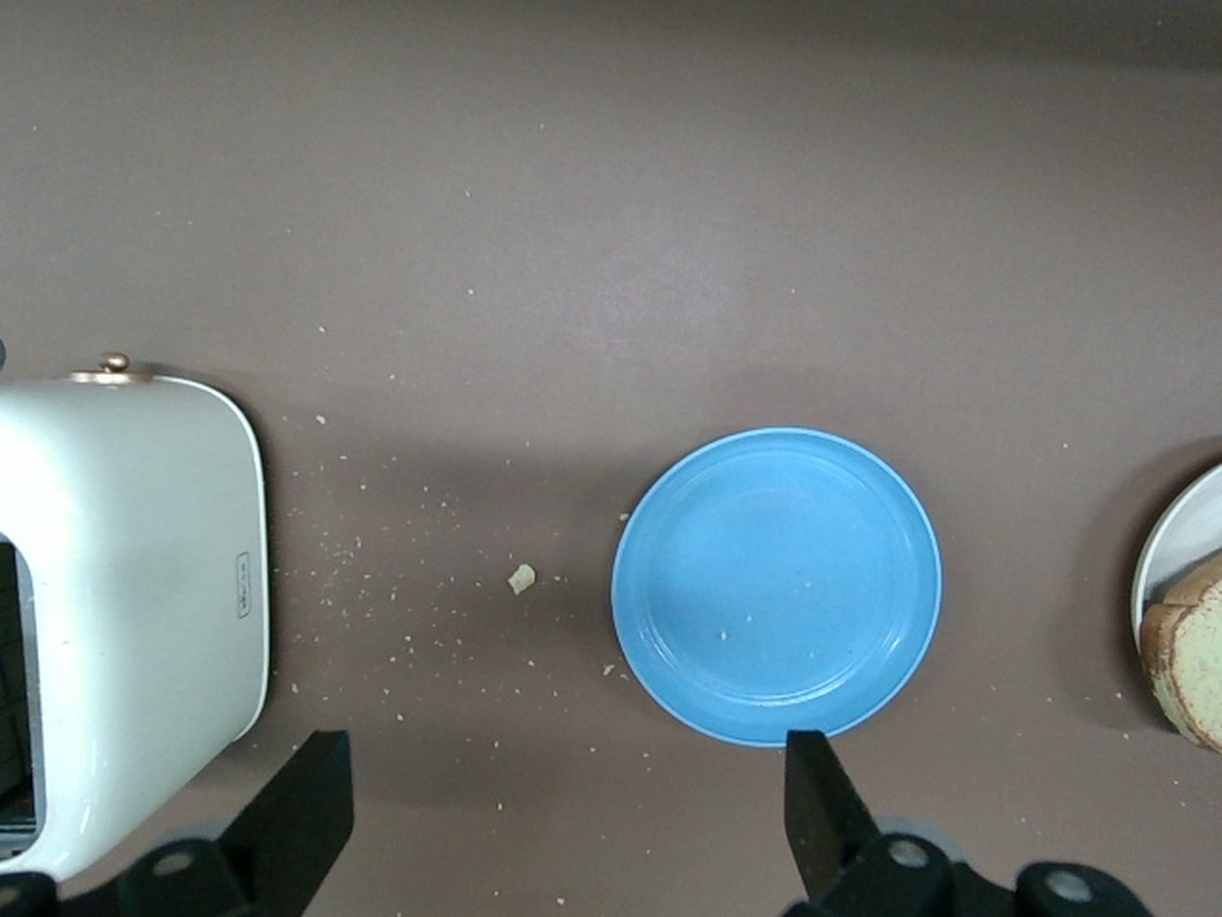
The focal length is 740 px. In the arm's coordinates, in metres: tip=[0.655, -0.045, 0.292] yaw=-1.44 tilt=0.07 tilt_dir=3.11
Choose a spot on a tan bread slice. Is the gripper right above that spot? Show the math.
Tan bread slice: pixel (1180, 629)
Going straight down, the gripper lands at: (606, 492)
Gap right in the picture: about 0.335 m
Gap up in the picture: about -0.080 m
Picture right, in the arm's axes = (cos(yaw), sin(yaw)) = (cos(-1.44), sin(-1.44)) = (0.130, -0.991)
Picture up, in the arm's axes = (-sin(yaw), cos(yaw)) = (0.991, 0.130)
Move = gap right * picture right + gap up * picture up = 0.335 * (0.130, -0.991) + (-0.080) * (0.991, 0.130) = (-0.036, -0.342) m
Goal = tip + move = (0.655, -0.045) + (-0.036, -0.342) = (0.619, -0.387) m
Length of the move = sqrt((-0.036)^2 + (-0.342)^2) = 0.344 m
Lined up (within 0.02 m)? 0.344 >= 0.02, so no
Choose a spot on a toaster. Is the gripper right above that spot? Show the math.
Toaster: pixel (134, 520)
Going straight down, the gripper lands at: (606, 492)
Gap right in the picture: about -0.207 m
Gap up in the picture: about 0.016 m, ignoring height (the point only appears below the landing spot because of the viewpoint)
Picture right, in the arm's axes = (cos(yaw), sin(yaw)) = (cos(-1.44), sin(-1.44)) = (0.130, -0.991)
Picture up, in the arm's axes = (-sin(yaw), cos(yaw)) = (0.991, 0.130)
Move = gap right * picture right + gap up * picture up = -0.207 * (0.130, -0.991) + 0.016 * (0.991, 0.130) = (-0.011, 0.207) m
Goal = tip + move = (0.655, -0.045) + (-0.011, 0.207) = (0.644, 0.162) m
Length of the move = sqrt((-0.011)^2 + 0.207^2) = 0.207 m
Lined up (within 0.02 m)? 0.207 >= 0.02, so no
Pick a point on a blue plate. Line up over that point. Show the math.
Blue plate: pixel (778, 574)
Going straight down, the gripper lands at: (606, 492)
Gap right in the picture: about 0.106 m
Gap up in the picture: about -0.052 m
Picture right, in the arm's axes = (cos(yaw), sin(yaw)) = (cos(-1.44), sin(-1.44)) = (0.130, -0.991)
Picture up, in the arm's axes = (-sin(yaw), cos(yaw)) = (0.991, 0.130)
Move = gap right * picture right + gap up * picture up = 0.106 * (0.130, -0.991) + (-0.052) * (0.991, 0.130) = (-0.038, -0.112) m
Goal = tip + move = (0.655, -0.045) + (-0.038, -0.112) = (0.617, -0.157) m
Length of the move = sqrt((-0.038)^2 + (-0.112)^2) = 0.118 m
Lined up before moving (within 0.02 m)? 0.118 >= 0.02, so no
